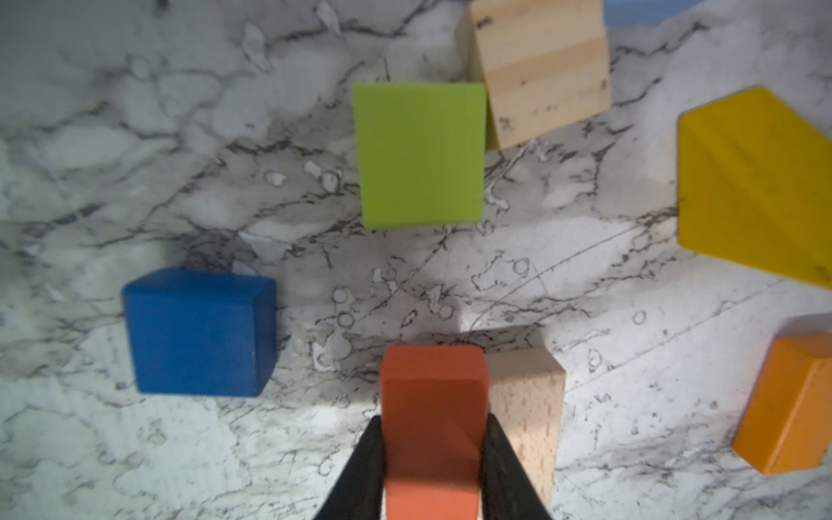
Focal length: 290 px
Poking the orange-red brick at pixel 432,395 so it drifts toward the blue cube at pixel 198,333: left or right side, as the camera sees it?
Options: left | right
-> right
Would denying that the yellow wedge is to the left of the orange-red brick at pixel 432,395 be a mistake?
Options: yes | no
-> no
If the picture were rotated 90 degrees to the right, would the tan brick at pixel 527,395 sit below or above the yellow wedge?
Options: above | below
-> above
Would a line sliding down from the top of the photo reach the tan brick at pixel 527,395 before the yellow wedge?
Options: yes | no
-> no
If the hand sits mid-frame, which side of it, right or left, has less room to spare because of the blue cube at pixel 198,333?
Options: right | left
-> left
